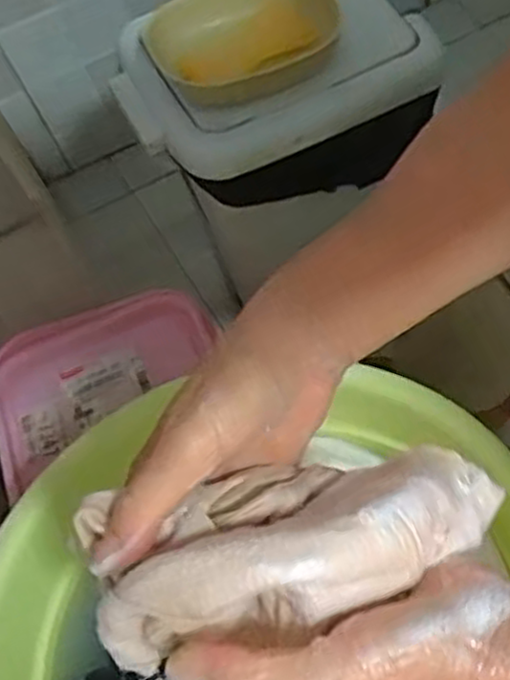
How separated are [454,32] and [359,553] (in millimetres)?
1092

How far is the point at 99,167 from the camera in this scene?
1098mm

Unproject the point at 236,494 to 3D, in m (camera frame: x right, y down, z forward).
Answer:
(-0.006, 0.067, 0.316)

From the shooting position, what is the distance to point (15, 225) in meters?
0.659

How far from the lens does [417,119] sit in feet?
2.167

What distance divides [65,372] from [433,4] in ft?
2.830

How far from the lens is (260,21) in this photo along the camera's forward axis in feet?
2.096

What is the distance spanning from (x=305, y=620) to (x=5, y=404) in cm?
48.9

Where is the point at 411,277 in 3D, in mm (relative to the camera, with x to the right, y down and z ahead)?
(72, -27, 327)

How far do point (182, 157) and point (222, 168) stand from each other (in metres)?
0.032

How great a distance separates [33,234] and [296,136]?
0.236 metres

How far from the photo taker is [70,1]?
0.957 metres

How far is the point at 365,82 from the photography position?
62.5 centimetres

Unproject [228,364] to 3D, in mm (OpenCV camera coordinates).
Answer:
(-8, 12, 304)

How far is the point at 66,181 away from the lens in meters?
1.080

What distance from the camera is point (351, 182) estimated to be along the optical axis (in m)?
0.688

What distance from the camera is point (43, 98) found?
3.335 feet
